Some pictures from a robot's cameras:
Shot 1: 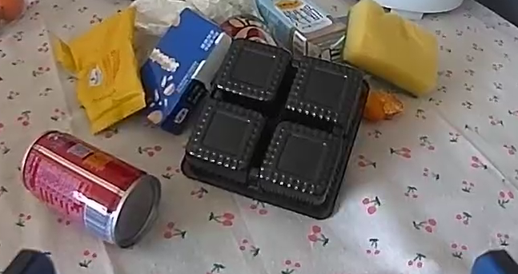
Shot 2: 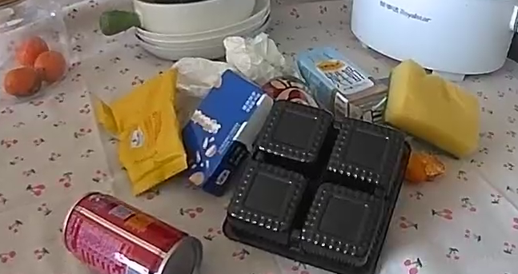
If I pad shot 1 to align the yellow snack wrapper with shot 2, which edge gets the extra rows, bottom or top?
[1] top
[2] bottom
1

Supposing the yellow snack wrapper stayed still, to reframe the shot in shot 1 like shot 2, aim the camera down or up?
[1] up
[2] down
1

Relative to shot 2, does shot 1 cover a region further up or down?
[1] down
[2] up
1

